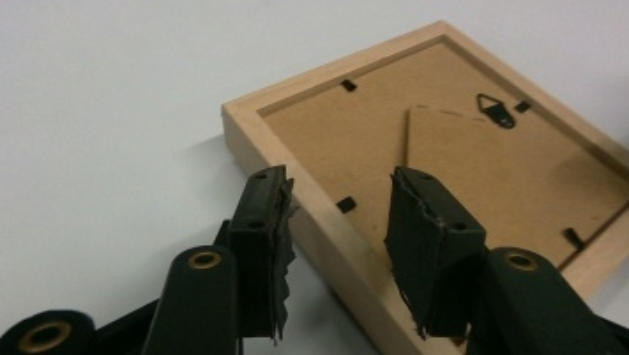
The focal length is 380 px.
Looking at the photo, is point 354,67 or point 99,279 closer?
point 99,279

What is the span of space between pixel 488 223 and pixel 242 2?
0.630ft

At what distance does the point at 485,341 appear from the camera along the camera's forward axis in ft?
0.207

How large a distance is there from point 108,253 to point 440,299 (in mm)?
114

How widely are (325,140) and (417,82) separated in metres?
0.053

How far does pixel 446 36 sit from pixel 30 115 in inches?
7.47

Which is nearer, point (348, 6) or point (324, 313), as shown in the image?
point (324, 313)

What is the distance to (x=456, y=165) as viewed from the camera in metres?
0.135

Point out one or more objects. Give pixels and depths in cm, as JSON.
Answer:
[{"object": "brown fibreboard backing panel", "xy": [354, 135], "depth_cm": 14.3}]

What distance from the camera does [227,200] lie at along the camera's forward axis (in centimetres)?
15.0

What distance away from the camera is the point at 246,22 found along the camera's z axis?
0.221 metres

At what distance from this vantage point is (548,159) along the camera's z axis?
14.5cm

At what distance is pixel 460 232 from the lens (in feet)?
0.218

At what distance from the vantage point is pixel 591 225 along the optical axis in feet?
0.427

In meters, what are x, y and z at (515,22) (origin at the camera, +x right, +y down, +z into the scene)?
(0.131, -0.101, 0.254)

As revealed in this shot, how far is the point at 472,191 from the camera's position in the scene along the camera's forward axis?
12.7 centimetres

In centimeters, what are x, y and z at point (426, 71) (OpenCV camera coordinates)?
(4.9, -4.6, 16.8)

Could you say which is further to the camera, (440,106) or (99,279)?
(440,106)
